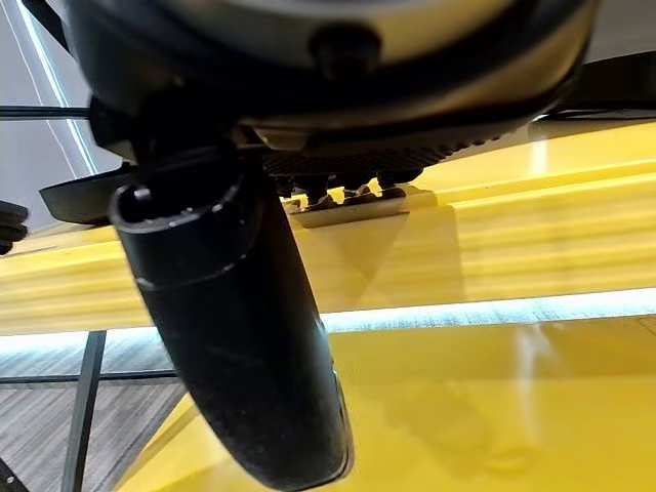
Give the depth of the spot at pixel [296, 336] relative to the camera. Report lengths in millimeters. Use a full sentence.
The estimated depth of the spot at pixel [296, 336] from the camera is 68mm.

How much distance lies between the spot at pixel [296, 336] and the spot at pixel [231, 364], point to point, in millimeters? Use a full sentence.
The distance of the spot at pixel [296, 336] from the spot at pixel [231, 364] is about 15mm.

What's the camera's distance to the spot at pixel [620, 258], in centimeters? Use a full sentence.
Relative to the camera, the spot at pixel [620, 258] sits at a depth of 11.3cm.

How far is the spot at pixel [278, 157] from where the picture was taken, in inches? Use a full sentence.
Looking through the camera, the spot at pixel [278, 157] is about 2.7in away.

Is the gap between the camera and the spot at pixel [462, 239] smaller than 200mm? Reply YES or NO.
YES

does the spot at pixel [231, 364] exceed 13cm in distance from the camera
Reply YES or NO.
NO

